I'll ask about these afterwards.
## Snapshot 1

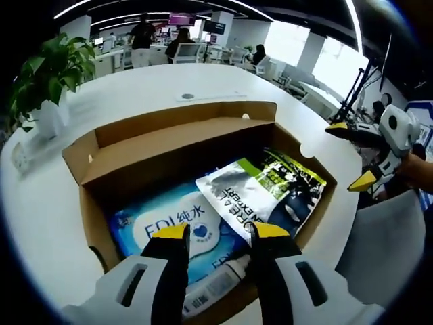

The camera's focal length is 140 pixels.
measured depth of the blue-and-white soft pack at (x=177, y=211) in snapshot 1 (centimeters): 15
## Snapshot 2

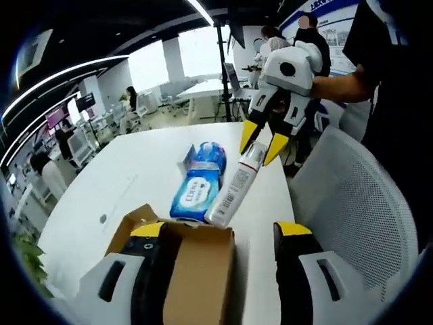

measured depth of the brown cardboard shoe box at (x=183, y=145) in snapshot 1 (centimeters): 15
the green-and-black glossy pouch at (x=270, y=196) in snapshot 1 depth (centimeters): 16
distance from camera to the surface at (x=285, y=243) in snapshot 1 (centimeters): 7
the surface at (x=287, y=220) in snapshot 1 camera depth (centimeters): 14
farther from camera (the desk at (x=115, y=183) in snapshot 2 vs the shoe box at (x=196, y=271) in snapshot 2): desk
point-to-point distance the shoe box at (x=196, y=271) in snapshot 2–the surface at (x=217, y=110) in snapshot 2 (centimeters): 303
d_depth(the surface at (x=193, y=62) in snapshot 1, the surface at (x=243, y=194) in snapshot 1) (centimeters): 202
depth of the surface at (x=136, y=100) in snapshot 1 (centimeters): 36
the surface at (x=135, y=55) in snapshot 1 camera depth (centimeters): 161
